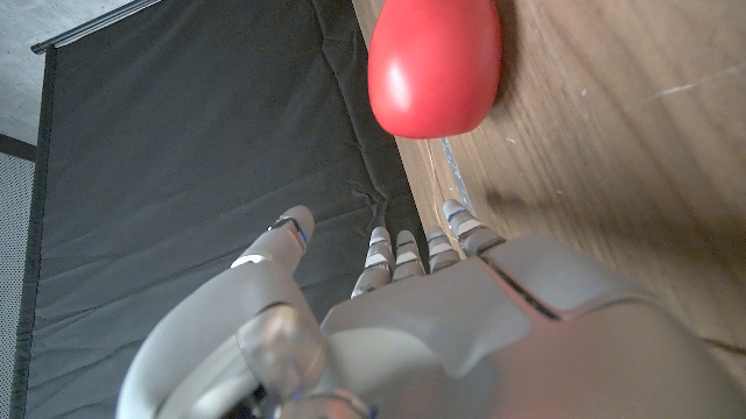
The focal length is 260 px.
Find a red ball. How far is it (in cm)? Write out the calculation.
Pixel: (435, 64)
Edge pixels: (368, 69), (499, 69)
Size in pixels = 499 - 368 = 131 px
True size ≈ 6.7 cm
Depth = focal length · true size / size in pixels = 260 · 6.7 / 131 = 13.3 cm
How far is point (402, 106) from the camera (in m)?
0.136
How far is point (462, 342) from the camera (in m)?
0.055
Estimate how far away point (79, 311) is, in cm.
53.0
